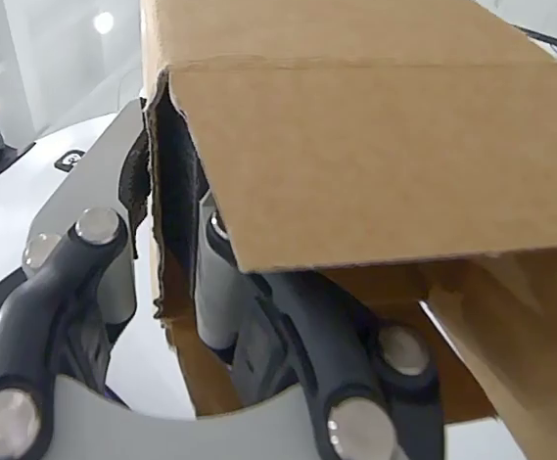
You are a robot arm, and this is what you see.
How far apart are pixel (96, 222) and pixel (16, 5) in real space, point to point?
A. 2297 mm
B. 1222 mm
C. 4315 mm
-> C. 4315 mm
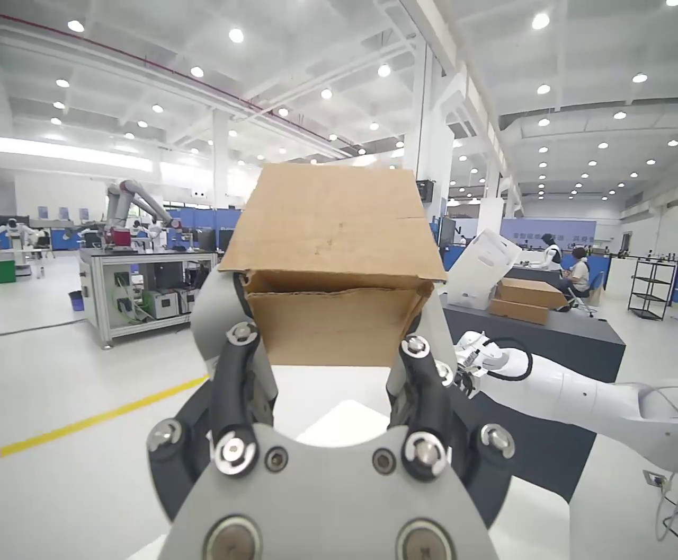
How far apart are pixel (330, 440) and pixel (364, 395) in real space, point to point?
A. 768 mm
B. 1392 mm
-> B. 1392 mm
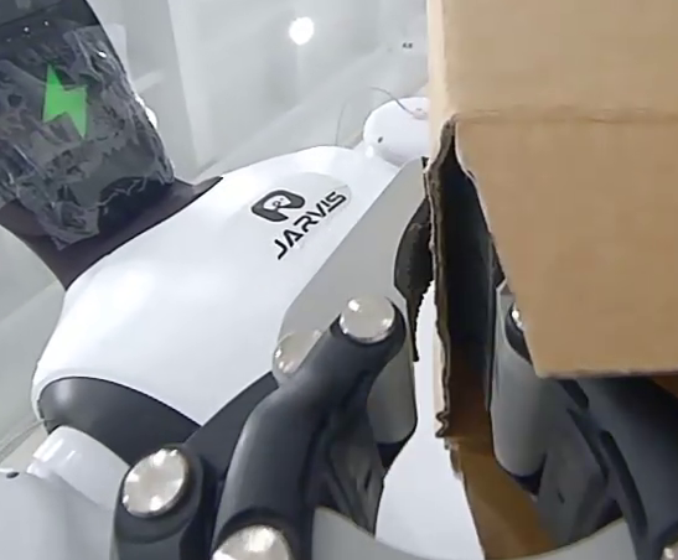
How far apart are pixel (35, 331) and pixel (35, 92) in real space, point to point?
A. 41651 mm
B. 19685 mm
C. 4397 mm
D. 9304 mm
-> C. 4397 mm
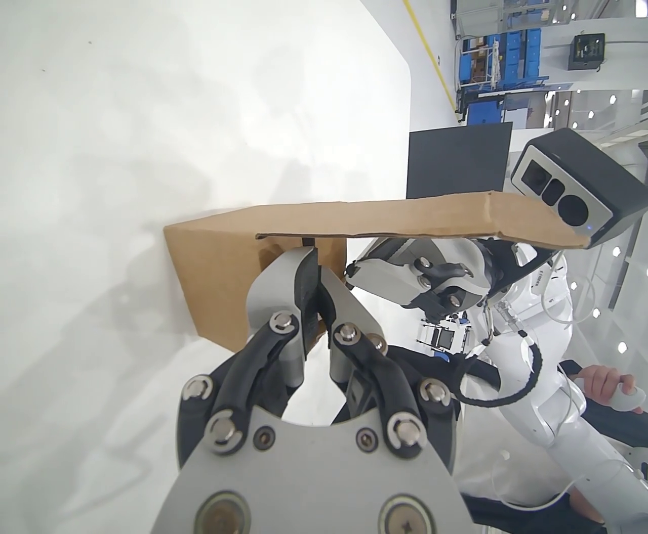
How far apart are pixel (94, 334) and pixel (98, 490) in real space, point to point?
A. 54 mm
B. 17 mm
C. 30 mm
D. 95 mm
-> D. 95 mm
